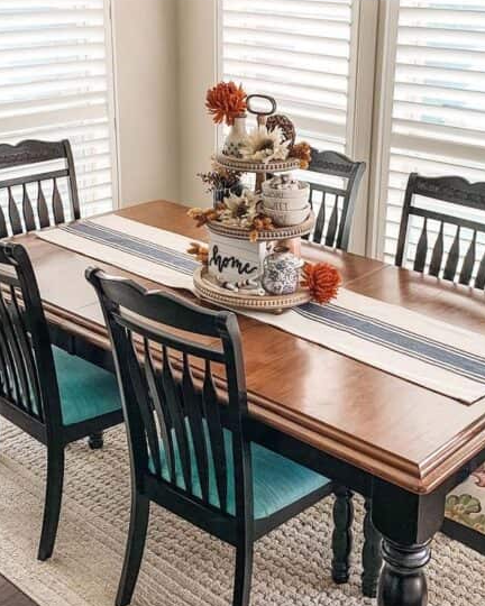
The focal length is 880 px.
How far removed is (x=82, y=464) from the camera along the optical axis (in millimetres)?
3124

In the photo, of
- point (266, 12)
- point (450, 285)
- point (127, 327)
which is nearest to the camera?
point (127, 327)

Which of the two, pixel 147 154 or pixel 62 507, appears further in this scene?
pixel 147 154

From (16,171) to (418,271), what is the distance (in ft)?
6.84

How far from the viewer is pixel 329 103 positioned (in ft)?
12.8

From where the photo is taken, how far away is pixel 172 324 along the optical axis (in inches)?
75.9

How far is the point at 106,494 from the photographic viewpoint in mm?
2945

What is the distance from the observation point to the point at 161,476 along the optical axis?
7.48 feet

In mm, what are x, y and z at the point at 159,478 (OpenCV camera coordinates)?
(-206, 438, 2283)

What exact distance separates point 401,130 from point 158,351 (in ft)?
6.44

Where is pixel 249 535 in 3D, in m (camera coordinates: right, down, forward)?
(0.02, 0.54, 2.11)

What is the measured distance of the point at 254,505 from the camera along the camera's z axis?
213 cm

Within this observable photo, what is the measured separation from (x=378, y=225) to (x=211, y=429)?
6.72 ft

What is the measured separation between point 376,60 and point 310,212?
5.10ft

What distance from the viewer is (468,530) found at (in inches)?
82.8

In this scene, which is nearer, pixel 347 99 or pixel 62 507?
pixel 62 507

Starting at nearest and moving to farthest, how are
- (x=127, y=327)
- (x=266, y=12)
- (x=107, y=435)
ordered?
1. (x=127, y=327)
2. (x=107, y=435)
3. (x=266, y=12)

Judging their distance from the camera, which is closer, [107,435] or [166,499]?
[166,499]

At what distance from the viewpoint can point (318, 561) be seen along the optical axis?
8.64 feet

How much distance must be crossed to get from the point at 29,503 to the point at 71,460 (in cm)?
28

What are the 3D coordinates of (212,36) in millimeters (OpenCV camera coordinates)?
(-152, -1343, 4354)

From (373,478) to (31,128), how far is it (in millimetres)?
2749

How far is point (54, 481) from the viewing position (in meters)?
2.60
